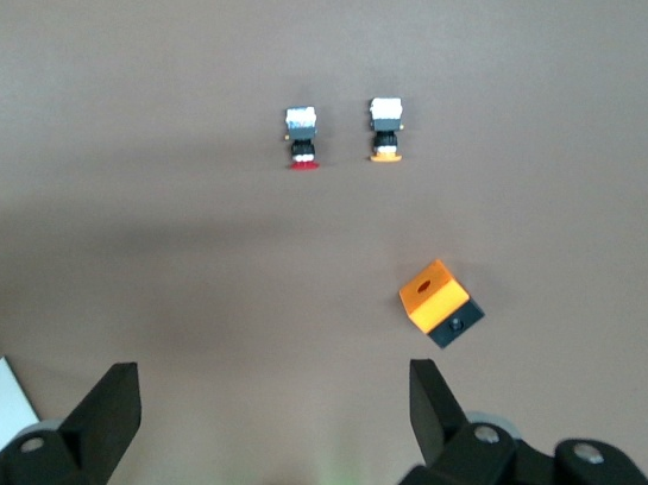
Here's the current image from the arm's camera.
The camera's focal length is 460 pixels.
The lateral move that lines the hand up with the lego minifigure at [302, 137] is 0.5 inches right.
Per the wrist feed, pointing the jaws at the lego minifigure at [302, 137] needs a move up.
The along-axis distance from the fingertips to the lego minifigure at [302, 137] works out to 16.2 inches.
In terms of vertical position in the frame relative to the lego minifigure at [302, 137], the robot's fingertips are further down.
